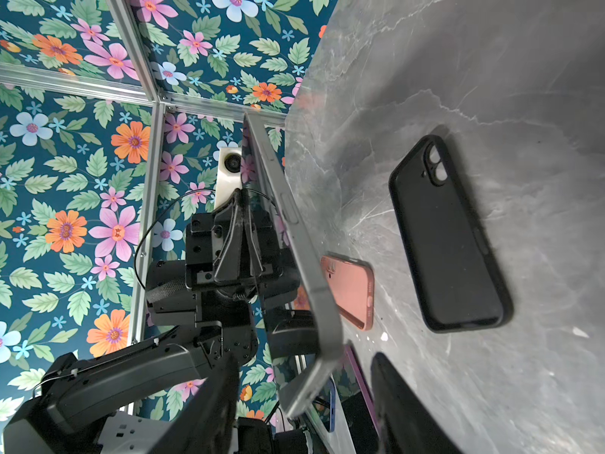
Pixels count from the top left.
viewer distance to point (597, 127) = 12.9 cm
viewer distance to point (515, 114) = 16.7 cm
viewer distance to point (124, 121) = 74.4 cm
